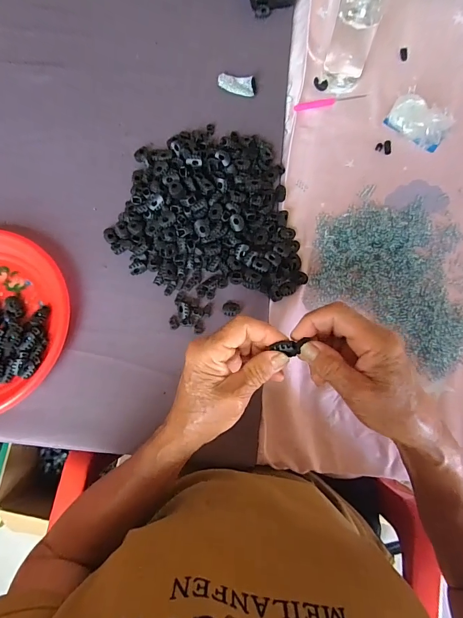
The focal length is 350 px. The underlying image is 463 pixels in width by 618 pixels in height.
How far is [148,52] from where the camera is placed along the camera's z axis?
0.54 meters

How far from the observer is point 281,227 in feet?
1.49

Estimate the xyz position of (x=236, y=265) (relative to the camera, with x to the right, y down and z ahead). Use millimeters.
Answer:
(7, -54, 433)

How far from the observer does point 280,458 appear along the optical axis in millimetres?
403

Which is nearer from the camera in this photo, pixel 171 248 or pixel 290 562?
pixel 290 562

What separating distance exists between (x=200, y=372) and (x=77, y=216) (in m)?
0.34

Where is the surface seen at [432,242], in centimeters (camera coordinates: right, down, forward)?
(26.9, -8.8, 46.3)

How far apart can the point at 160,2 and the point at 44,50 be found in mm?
213

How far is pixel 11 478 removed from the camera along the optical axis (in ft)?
2.48

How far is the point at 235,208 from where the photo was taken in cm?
44.2

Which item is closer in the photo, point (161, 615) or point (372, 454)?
point (161, 615)

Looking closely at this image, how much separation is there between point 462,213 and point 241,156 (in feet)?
1.03

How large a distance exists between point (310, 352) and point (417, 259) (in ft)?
0.88

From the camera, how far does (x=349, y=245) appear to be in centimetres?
44.1

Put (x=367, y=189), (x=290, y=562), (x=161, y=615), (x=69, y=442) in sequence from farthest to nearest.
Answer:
(x=367, y=189), (x=69, y=442), (x=290, y=562), (x=161, y=615)

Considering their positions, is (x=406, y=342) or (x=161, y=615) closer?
(x=161, y=615)

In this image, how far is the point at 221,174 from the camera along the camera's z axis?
452 mm

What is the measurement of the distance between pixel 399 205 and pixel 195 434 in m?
0.41

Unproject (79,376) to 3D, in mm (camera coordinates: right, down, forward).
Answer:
(-181, 81, 412)

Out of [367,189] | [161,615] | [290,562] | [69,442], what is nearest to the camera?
[161,615]

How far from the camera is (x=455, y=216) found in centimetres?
47.5

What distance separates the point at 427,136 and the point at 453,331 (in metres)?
0.27

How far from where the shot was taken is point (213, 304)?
1.419ft
